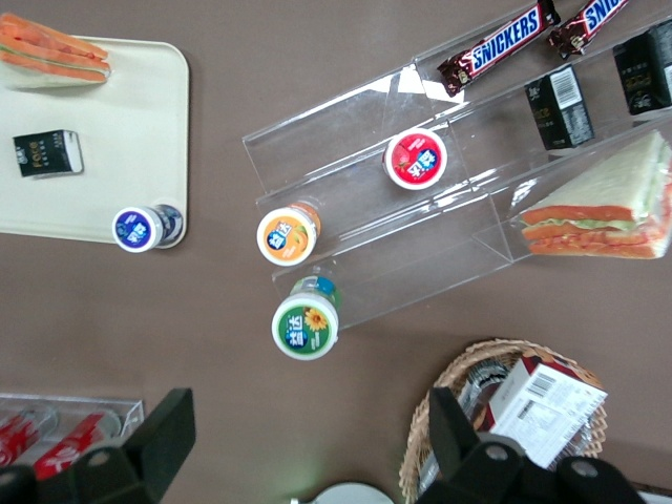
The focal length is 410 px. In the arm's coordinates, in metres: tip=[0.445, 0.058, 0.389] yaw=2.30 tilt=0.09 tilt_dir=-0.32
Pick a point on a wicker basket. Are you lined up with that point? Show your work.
Wicker basket: pixel (505, 351)
Spot straight below the gripper: (357, 241)
Error right in the image ≈ 0.187 m
Error up in the image ≈ -0.136 m
Image right, in the arm's axes = (cos(yaw), sin(yaw)) = (cos(2.30), sin(2.30)) = (-0.666, 0.746)
Image up, in the arm's axes = (-sin(yaw), cos(yaw)) = (-0.746, -0.666)
Move = error right · image right + error up · image up = 0.187 · (-0.666, 0.746) + (-0.136) · (-0.746, -0.666) = (-0.023, 0.230) m
Target = tip + move = (0.445, 0.058) + (-0.023, 0.230) = (0.422, 0.288) m
Distance to move = √((-0.023)² + 0.230²) = 0.231 m
Lined up (within 0.02 m)? 0.231 ≥ 0.02, so no
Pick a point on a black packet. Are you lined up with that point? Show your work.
Black packet: pixel (553, 95)
Spot straight below the gripper: (357, 241)
Error right in the image ≈ 0.191 m
Error up in the image ≈ 0.154 m
Image right, in the arm's axes = (cos(yaw), sin(yaw)) = (cos(2.30), sin(2.30)) = (-0.666, 0.746)
Image up, in the arm's axes = (-sin(yaw), cos(yaw)) = (-0.746, -0.666)
Move = error right · image right + error up · image up = 0.191 · (-0.666, 0.746) + 0.154 · (-0.746, -0.666) = (-0.242, 0.040) m
Target = tip + move = (0.445, 0.058) + (-0.242, 0.040) = (0.203, 0.098) m
Distance to move = √((-0.242)² + 0.040²) = 0.245 m
Lined up (within 0.02 m)? 0.245 ≥ 0.02, so no
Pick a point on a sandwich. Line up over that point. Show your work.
Sandwich: pixel (610, 212)
Spot straight below the gripper: (357, 241)
Error right in the image ≈ 0.195 m
Error up in the image ≈ 0.052 m
Image right, in the arm's axes = (cos(yaw), sin(yaw)) = (cos(2.30), sin(2.30)) = (-0.666, 0.746)
Image up, in the arm's axes = (-sin(yaw), cos(yaw)) = (-0.746, -0.666)
Move = error right · image right + error up · image up = 0.195 · (-0.666, 0.746) + 0.052 · (-0.746, -0.666) = (-0.169, 0.111) m
Target = tip + move = (0.445, 0.058) + (-0.169, 0.111) = (0.276, 0.169) m
Distance to move = √((-0.169)² + 0.111²) = 0.202 m
Lined up already (within 0.02 m)? 0.202 ≥ 0.02, so no
